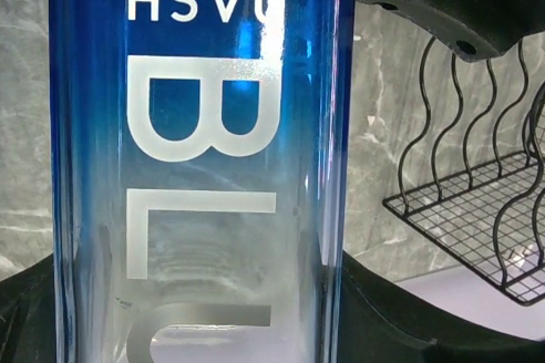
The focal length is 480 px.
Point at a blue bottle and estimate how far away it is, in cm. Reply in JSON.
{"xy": [202, 6], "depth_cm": 9.5}
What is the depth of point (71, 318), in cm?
8.1
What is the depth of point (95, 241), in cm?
9.9
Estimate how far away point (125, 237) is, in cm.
9.9
